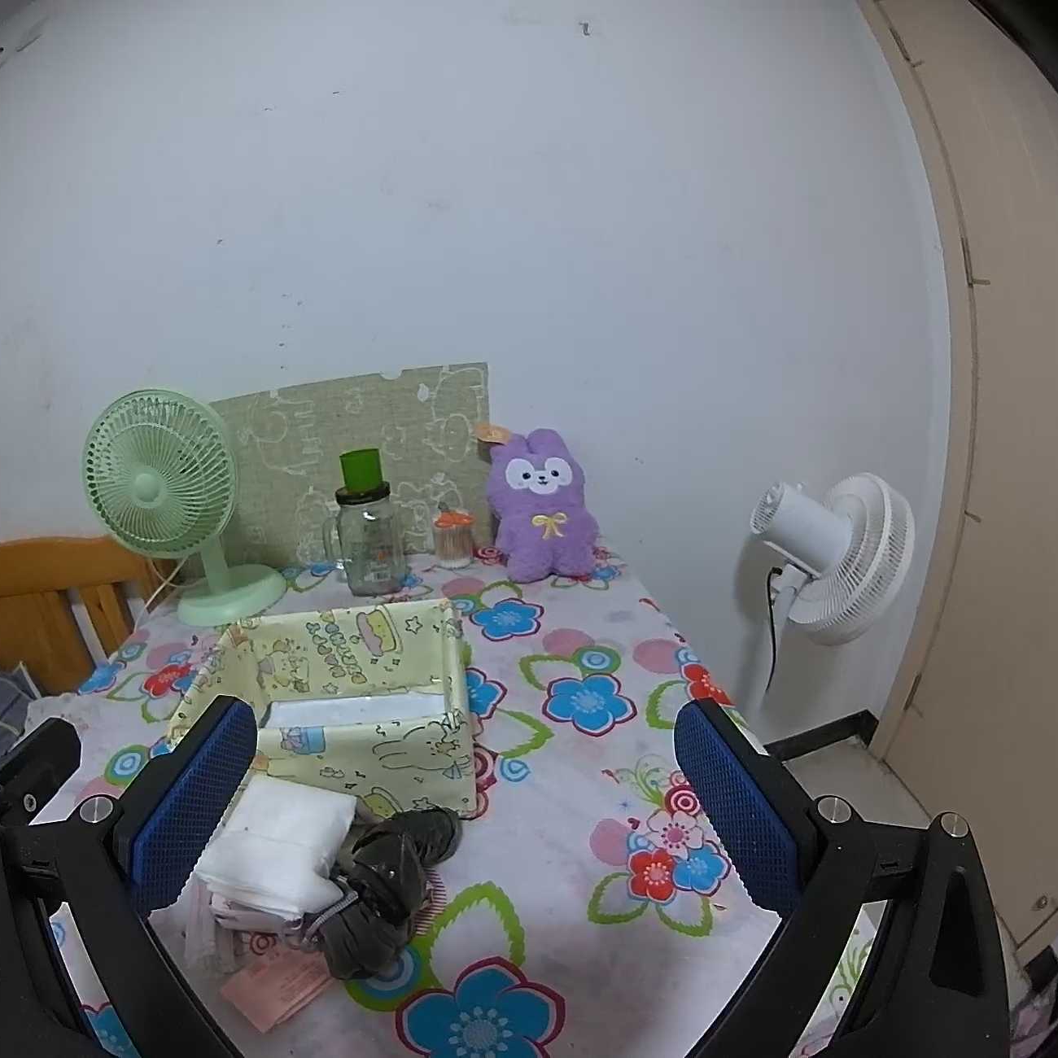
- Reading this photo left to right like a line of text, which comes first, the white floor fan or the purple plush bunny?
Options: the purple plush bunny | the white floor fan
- the purple plush bunny
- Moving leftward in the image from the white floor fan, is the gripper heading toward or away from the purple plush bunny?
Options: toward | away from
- toward
